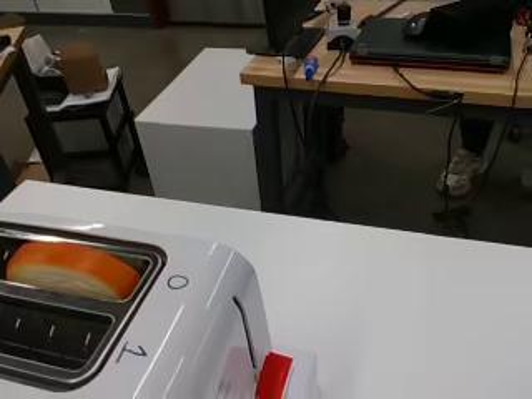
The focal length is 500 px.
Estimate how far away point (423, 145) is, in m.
2.40
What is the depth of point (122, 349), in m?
0.28
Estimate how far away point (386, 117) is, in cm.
262.6
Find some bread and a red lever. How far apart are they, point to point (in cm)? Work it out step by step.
Bread: pixel (70, 270), depth ≈ 32.9 cm
Red lever: pixel (273, 374), depth ≈ 37.6 cm
Offset across the image ≈ 15.7 cm
Depth offset = 37.6 - 32.9 = 4.7 cm
Total distance = √(offset across the image² + depth offset²) = √(15.7² + 4.7²) = 16.4 cm
